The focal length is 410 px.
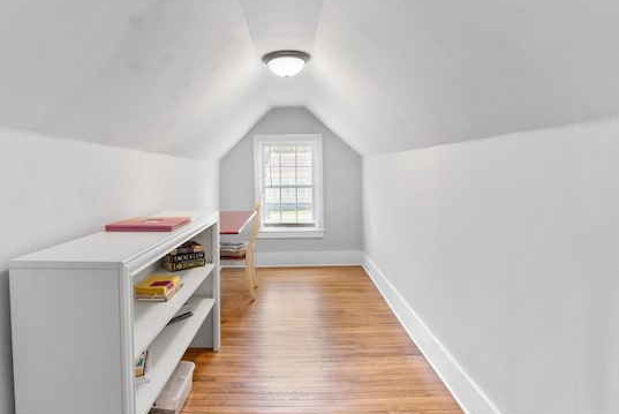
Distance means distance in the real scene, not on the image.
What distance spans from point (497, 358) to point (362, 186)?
12.7 ft

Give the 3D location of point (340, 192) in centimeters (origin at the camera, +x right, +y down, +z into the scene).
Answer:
(43, -22, 583)

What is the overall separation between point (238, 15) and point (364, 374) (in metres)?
2.34

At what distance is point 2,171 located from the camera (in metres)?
1.42

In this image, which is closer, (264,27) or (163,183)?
(264,27)

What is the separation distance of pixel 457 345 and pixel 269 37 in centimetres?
226

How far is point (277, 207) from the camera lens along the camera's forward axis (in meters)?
5.96

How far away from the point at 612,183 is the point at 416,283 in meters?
2.16

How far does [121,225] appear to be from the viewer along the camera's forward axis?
6.96 feet

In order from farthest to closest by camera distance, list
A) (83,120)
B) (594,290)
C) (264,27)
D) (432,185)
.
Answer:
(432,185)
(264,27)
(83,120)
(594,290)

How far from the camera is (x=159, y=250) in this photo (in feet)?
5.92

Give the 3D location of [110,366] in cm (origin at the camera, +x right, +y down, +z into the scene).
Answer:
(-70, 56, 142)

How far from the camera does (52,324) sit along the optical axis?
1.40 meters

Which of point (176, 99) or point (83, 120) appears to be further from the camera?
point (176, 99)

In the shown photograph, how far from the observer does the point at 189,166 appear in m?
4.14

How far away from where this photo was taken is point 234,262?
4379 millimetres

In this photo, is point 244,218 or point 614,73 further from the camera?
point 244,218

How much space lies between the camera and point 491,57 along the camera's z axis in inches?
58.2

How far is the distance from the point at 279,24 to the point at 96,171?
1371 mm

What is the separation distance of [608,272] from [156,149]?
9.14 feet

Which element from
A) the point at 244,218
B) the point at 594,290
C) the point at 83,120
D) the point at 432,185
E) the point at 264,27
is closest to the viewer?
the point at 594,290

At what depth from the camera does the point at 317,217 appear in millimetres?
5860

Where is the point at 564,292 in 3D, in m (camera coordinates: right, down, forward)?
(0.92, 0.31, 1.56)
